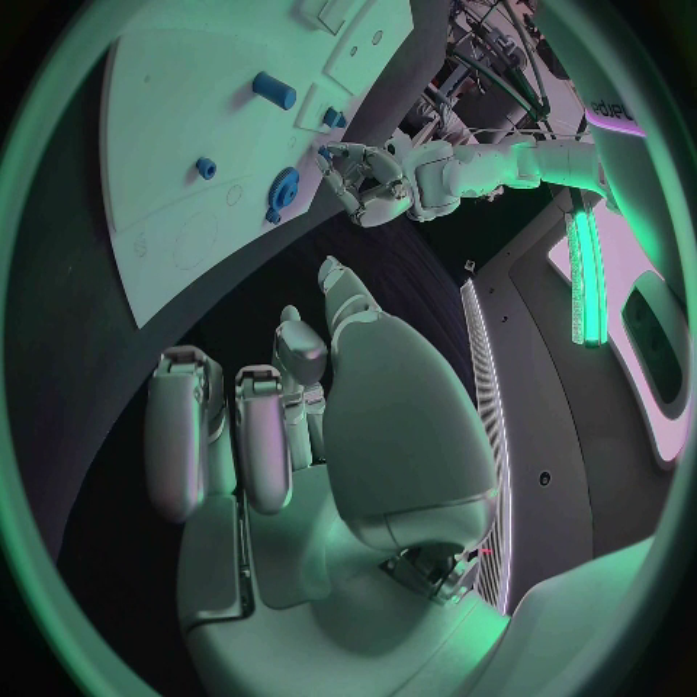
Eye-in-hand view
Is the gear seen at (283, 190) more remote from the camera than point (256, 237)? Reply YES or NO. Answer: NO.
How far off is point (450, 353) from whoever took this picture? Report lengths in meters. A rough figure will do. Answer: It's about 1.82 m away.
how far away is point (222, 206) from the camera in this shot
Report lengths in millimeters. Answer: The camera is 178 mm from point (222, 206).
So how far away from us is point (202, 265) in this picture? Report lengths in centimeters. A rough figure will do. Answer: 21 cm, roughly.
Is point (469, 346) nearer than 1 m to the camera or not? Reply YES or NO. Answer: NO.
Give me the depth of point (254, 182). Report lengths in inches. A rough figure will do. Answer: It's roughly 8 in from the lens.
